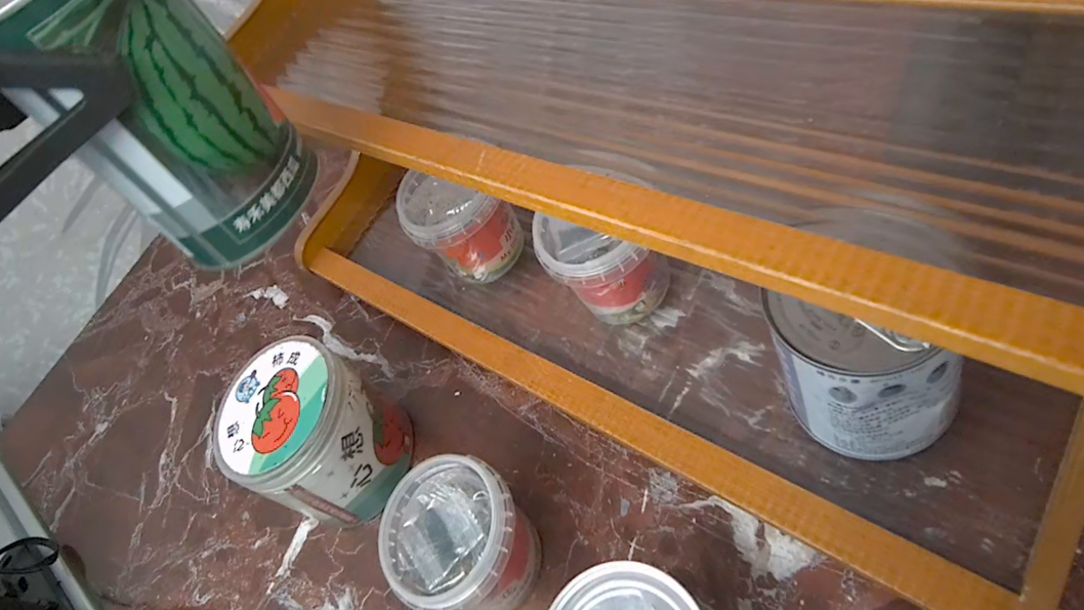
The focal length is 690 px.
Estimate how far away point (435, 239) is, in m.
0.414
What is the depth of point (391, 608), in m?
0.392
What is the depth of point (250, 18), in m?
0.457
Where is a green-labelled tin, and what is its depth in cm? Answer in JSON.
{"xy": [202, 152], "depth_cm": 27.3}
